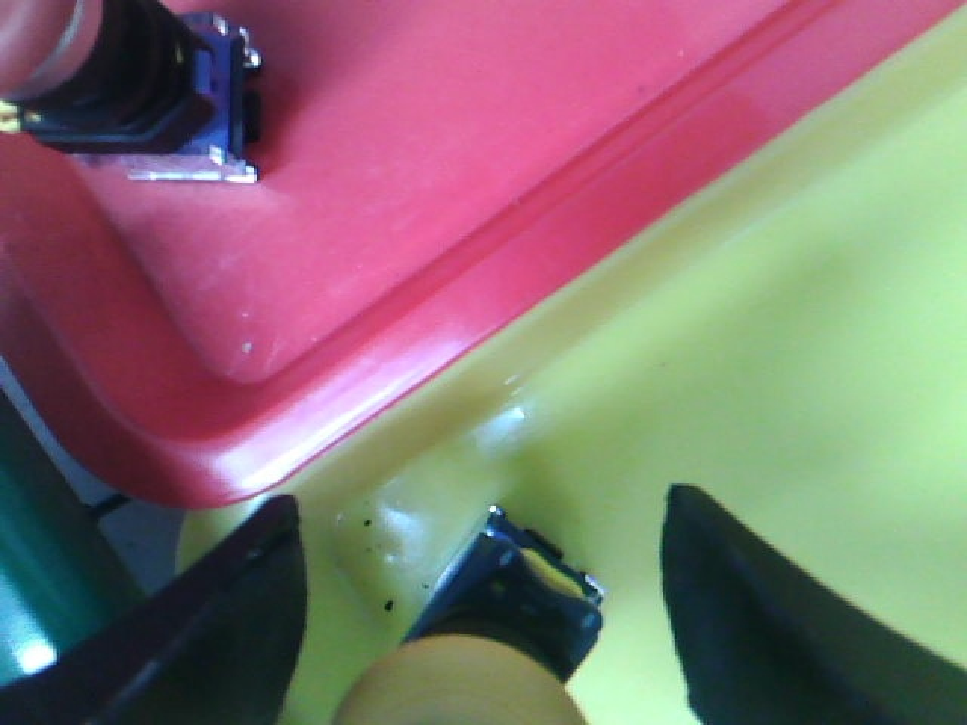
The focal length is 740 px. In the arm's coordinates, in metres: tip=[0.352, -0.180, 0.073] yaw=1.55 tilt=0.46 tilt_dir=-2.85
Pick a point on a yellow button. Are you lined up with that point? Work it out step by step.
Yellow button: pixel (476, 672)
Spot straight below the gripper: (524, 502)
Offset right in the picture ≈ 0.000 m
Offset up in the picture ≈ -0.013 m
Picture right, in the arm's axes = (cos(yaw), sin(yaw)) = (cos(1.55), sin(1.55)) = (0.021, 1.000)
Picture up, in the arm's axes = (-sin(yaw), cos(yaw)) = (-1.000, 0.021)
Move = offset right * picture right + offset up * picture up = 0.000 * (0.021, 1.000) + (-0.013) * (-1.000, 0.021) = (0.013, 0.000) m
New position = tip + move = (0.352, -0.180) + (0.013, 0.000) = (0.365, -0.180) m
Distance to move = sqrt(0.013^2 + 0.000^2) = 0.013 m
Lined up (within 0.02 m)? 0.013 < 0.02, so yes
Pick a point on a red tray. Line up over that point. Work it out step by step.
Red tray: pixel (454, 182)
Spot straight below the gripper: (524, 502)
Offset right in the picture ≈ -0.014 m
Offset up in the picture ≈ 0.074 m
Picture right, in the arm's axes = (cos(yaw), sin(yaw)) = (cos(1.55), sin(1.55)) = (0.021, 1.000)
Picture up, in the arm's axes = (-sin(yaw), cos(yaw)) = (-1.000, 0.021)
Move = offset right * picture right + offset up * picture up = -0.014 * (0.021, 1.000) + 0.074 * (-1.000, 0.021) = (-0.074, -0.012) m
New position = tip + move = (0.352, -0.180) + (-0.074, -0.012) = (0.278, -0.192) m
Distance to move = sqrt((-0.074)^2 + (-0.012)^2) = 0.075 m
Lined up before moving (within 0.02 m)? 0.075 >= 0.02, so no
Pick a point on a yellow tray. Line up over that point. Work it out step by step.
Yellow tray: pixel (756, 333)
Spot straight below the gripper: (524, 502)
Offset right in the picture ≈ 0.053 m
Offset up in the picture ≈ 0.036 m
Picture right, in the arm's axes = (cos(yaw), sin(yaw)) = (cos(1.55), sin(1.55)) = (0.021, 1.000)
Picture up, in the arm's axes = (-sin(yaw), cos(yaw)) = (-1.000, 0.021)
Move = offset right * picture right + offset up * picture up = 0.053 * (0.021, 1.000) + 0.036 * (-1.000, 0.021) = (-0.035, 0.054) m
New position = tip + move = (0.352, -0.180) + (-0.035, 0.054) = (0.317, -0.126) m
Distance to move = sqrt((-0.035)^2 + 0.054^2) = 0.064 m
Lined up before moving (within 0.02 m)? 0.064 >= 0.02, so no
